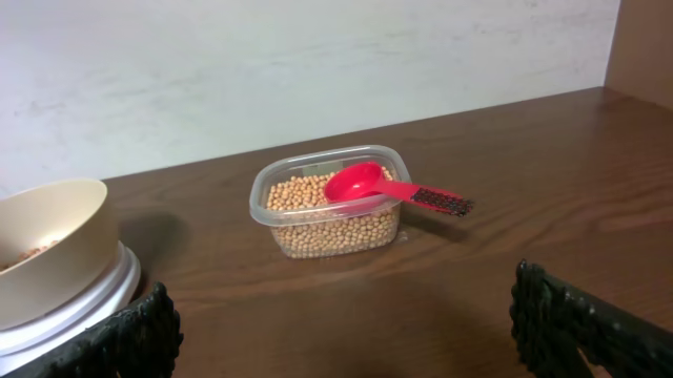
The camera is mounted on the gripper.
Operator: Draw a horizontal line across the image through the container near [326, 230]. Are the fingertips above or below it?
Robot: Below
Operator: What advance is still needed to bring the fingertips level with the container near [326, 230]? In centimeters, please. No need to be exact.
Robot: 20 cm
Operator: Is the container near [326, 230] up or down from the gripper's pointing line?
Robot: Down
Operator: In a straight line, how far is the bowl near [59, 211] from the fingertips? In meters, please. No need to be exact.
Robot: 0.41 m
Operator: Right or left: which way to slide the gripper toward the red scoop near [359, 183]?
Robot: Right
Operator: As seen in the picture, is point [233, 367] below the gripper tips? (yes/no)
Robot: Yes
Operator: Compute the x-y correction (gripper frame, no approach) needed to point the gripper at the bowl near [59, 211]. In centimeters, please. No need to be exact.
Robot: Left by 30 cm / down by 11 cm
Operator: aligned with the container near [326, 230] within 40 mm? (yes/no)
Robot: No
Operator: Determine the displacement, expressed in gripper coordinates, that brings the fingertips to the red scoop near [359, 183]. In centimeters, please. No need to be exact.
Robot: Right by 2 cm / down by 7 cm / forward by 24 cm
